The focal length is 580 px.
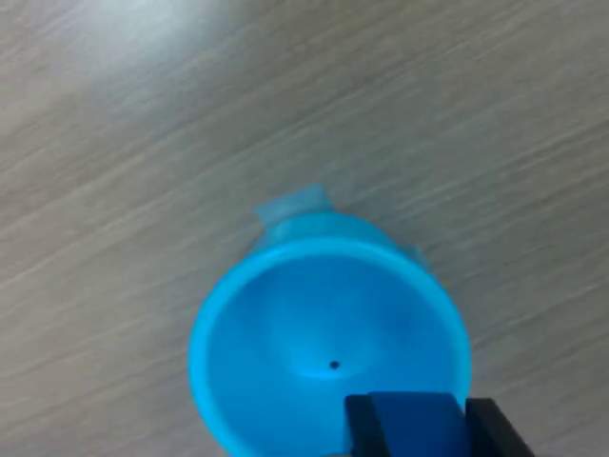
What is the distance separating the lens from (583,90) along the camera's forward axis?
25.0 cm

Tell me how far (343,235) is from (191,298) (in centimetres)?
11.1

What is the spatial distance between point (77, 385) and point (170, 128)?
5.50 inches

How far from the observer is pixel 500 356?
0.932 ft

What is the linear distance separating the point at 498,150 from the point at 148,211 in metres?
0.160

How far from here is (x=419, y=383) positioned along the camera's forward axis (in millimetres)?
232

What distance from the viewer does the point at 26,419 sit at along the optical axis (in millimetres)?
302

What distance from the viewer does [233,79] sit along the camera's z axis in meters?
0.253

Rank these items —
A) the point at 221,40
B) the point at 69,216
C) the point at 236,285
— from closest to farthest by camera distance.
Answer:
the point at 236,285 → the point at 221,40 → the point at 69,216

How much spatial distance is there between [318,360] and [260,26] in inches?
6.06

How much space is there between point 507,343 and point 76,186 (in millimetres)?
216

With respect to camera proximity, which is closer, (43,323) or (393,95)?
(393,95)

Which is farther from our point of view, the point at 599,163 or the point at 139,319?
the point at 139,319

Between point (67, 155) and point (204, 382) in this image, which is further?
point (67, 155)

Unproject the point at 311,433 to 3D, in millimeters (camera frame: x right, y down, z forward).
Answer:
(3, 83, 240)

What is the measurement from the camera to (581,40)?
24.4 centimetres

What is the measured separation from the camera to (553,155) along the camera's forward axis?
0.845 feet

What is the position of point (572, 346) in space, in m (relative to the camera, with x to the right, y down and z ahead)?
(0.129, 0.055, 0.281)

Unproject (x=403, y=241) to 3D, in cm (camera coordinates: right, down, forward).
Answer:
(4.7, 0.5, 27.0)

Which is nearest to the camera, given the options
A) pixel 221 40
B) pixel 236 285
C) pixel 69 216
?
pixel 236 285

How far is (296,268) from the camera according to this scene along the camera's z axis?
269 mm

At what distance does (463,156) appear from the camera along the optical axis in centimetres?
25.9

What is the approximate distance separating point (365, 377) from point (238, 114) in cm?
13.3
